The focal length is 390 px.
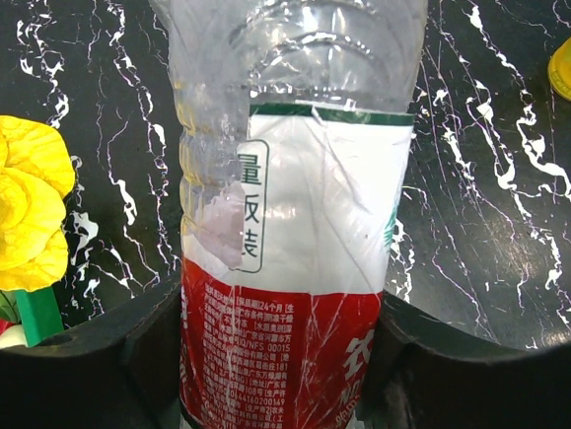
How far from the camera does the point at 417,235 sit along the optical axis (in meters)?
0.384

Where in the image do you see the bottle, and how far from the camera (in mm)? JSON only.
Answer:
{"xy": [284, 275], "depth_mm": 76}

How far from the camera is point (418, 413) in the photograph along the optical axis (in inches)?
2.68

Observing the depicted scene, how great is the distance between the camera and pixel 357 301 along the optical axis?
0.271 feet

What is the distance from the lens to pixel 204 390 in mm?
88

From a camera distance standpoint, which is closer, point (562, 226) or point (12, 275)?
point (12, 275)

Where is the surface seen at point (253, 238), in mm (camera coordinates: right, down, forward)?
(-6, 5, 75)

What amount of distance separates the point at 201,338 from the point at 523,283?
0.377 m

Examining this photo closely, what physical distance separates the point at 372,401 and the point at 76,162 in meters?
0.431

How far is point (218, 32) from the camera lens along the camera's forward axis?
0.240ft

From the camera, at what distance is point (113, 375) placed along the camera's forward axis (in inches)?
2.49

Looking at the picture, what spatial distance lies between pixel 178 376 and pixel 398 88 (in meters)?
0.086

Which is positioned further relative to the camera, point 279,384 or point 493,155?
point 493,155

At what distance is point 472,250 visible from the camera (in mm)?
378

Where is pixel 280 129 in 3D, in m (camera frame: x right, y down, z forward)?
(-0.001, -0.016, 0.071)

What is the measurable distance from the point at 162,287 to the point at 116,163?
1.172 ft

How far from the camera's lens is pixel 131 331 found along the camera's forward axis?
74mm

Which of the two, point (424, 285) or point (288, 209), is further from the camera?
point (424, 285)
